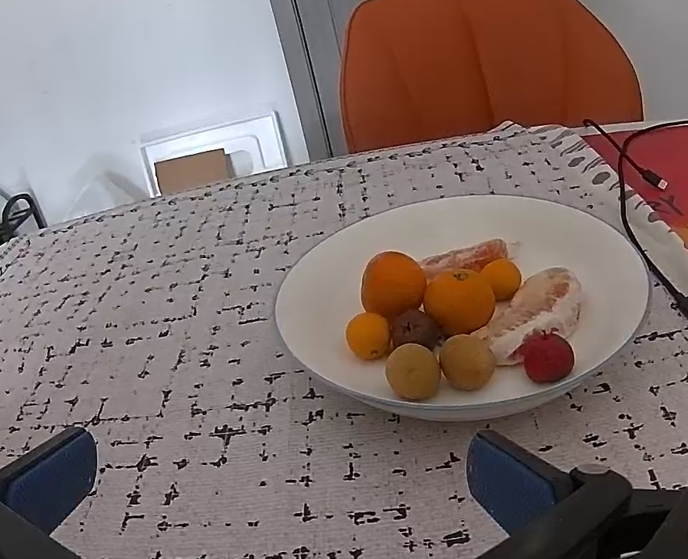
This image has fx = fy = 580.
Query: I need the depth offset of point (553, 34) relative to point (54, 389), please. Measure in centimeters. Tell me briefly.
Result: Point (553, 34) is farther by 46.5 cm.
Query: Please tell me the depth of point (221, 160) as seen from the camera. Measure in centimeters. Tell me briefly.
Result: Roughly 180.7 cm.
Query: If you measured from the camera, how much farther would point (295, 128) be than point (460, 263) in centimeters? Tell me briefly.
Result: Approximately 147.0 cm.
